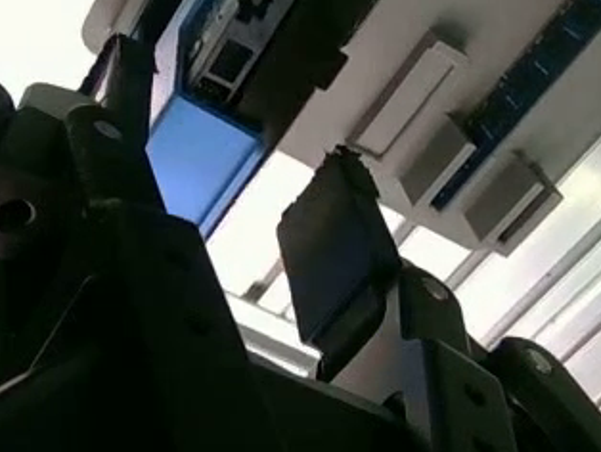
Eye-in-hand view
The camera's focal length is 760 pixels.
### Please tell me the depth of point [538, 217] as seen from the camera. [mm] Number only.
331

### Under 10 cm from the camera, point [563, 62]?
no

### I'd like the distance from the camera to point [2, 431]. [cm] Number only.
6.7

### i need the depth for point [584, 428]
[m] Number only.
0.113

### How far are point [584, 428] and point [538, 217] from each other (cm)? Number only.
22.9

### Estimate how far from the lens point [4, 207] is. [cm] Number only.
9.9

